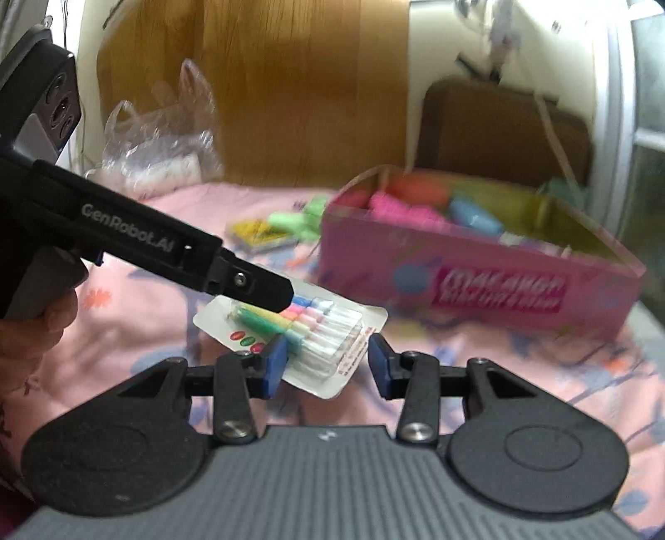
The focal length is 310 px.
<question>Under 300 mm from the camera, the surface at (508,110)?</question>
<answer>no</answer>
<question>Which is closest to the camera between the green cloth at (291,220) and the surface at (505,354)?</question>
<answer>the surface at (505,354)</answer>
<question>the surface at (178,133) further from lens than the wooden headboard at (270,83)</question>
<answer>yes</answer>
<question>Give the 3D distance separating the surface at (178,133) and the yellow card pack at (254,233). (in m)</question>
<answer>~0.436 m</answer>
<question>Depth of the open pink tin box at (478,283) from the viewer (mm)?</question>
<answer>~215 mm</answer>
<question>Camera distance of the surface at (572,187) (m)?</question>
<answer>~0.424 m</answer>
